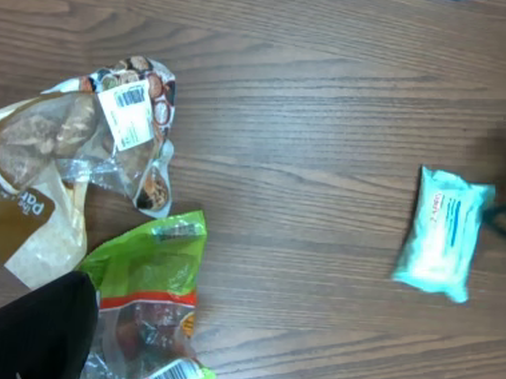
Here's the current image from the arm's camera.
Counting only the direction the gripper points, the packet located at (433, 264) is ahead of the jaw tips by 29 cm.
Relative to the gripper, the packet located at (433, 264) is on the right.
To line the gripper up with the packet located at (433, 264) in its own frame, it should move 12 cm to the right and 25 cm down.
